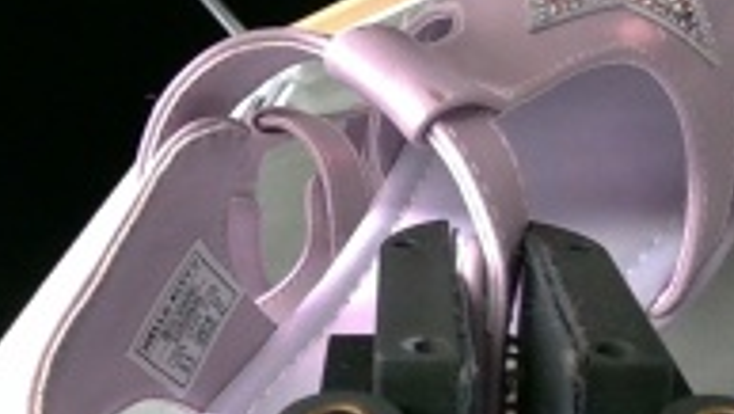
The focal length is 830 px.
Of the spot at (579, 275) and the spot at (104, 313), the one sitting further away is the spot at (104, 313).
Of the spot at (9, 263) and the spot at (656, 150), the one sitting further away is the spot at (9, 263).
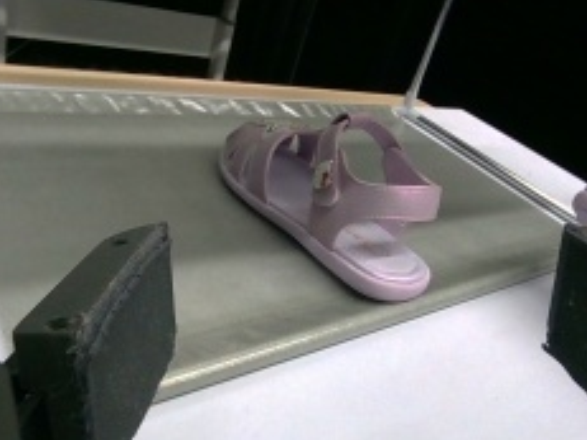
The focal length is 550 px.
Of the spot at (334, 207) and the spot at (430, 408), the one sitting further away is the spot at (334, 207).
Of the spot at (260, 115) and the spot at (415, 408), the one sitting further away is the spot at (260, 115).
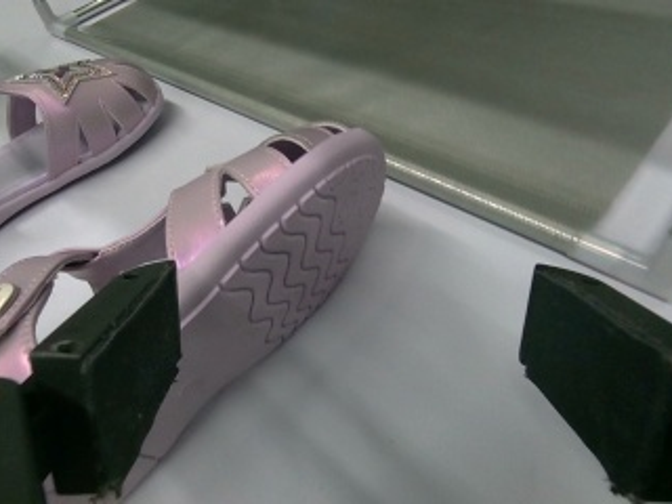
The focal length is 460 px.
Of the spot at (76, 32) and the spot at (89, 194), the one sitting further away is the spot at (76, 32).
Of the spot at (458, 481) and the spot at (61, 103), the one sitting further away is the spot at (61, 103).
